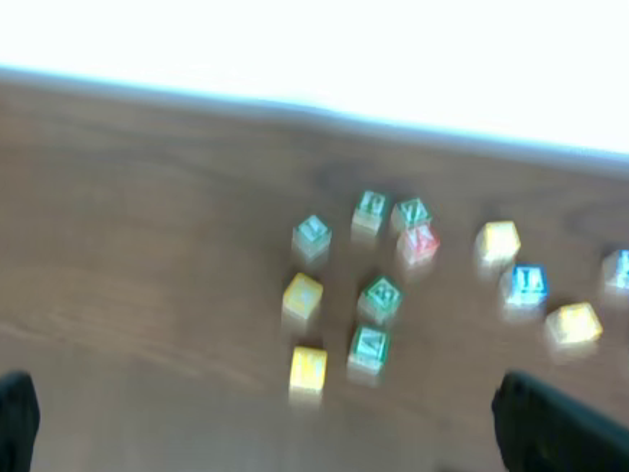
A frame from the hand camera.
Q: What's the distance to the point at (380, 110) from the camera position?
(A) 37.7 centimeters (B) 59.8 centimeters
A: (B) 59.8 centimeters
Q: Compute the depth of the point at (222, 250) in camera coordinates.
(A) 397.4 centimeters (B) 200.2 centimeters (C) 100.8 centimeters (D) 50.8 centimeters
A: (D) 50.8 centimeters
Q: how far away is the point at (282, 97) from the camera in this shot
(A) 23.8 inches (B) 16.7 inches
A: (A) 23.8 inches
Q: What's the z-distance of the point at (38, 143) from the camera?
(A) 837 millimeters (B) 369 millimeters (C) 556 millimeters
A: (C) 556 millimeters
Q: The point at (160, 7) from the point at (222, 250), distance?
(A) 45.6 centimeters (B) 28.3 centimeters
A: (B) 28.3 centimeters
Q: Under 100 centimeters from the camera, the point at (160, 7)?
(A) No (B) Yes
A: (B) Yes
